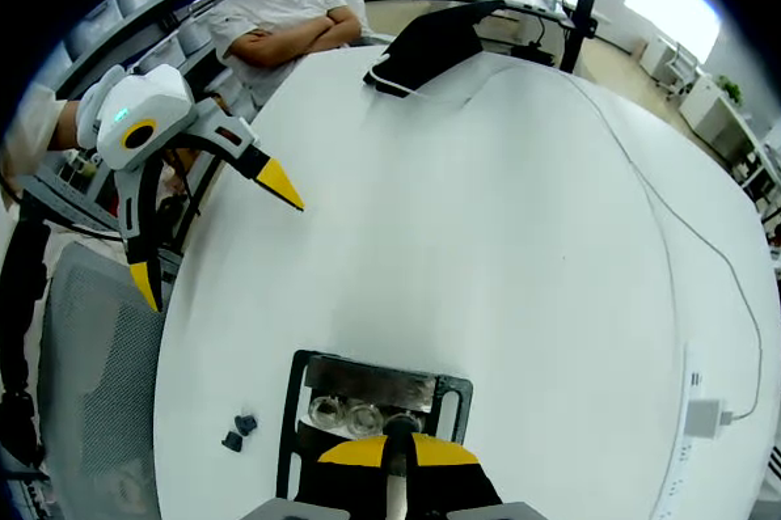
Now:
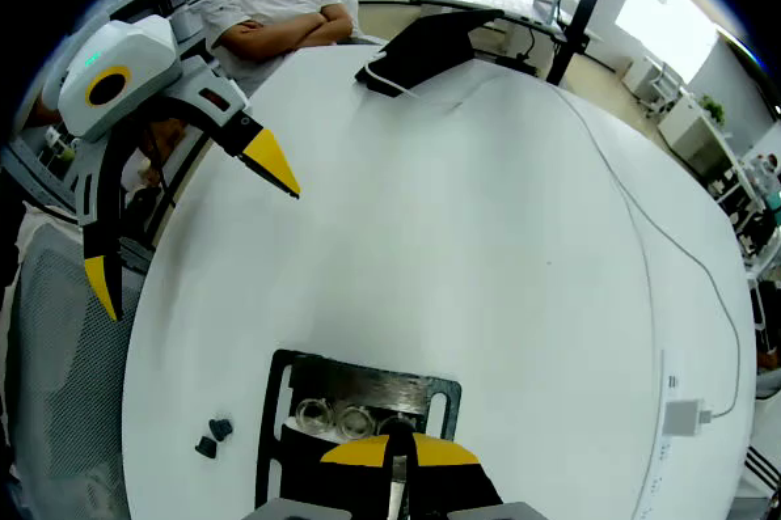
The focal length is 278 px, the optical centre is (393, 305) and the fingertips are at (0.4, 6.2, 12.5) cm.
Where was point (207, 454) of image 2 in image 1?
[233, 448]
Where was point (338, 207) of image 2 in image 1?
[351, 211]
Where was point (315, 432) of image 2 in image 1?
[328, 428]
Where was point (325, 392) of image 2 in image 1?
[339, 390]
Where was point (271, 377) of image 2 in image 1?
[292, 376]
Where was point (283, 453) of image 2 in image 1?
[302, 447]
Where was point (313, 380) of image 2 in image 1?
[328, 379]
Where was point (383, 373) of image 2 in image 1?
[393, 373]
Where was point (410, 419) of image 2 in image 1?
[417, 418]
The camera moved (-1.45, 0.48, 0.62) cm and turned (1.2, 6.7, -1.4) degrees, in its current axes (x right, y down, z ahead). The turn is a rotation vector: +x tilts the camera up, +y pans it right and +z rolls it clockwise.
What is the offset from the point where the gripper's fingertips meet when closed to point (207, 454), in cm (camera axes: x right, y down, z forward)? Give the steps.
Match in image 1: (233, 448)
Lens distortion: too large to triangulate
Depth: about 15.6 cm
Right of the camera: about -14.4 cm
Down from the camera: about 11.5 cm
From the fingertips = (right, down, depth) - fingertips = (-14.4, 11.5, 15.6) - (0.4, 6.2, 12.5) = (-14.8, 5.3, 3.1) cm
Between the fingers? no
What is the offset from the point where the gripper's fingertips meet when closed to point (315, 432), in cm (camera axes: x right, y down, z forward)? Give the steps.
Match in image 1: (328, 428)
Lens distortion: too large to triangulate
Depth: about 13.3 cm
Right of the camera: about -4.2 cm
Down from the camera: about 6.8 cm
From the fingertips = (right, down, depth) - fingertips = (-4.2, 6.8, 13.3) - (0.4, 6.2, 12.5) = (-4.6, 0.6, 0.8) cm
Between the fingers? maybe
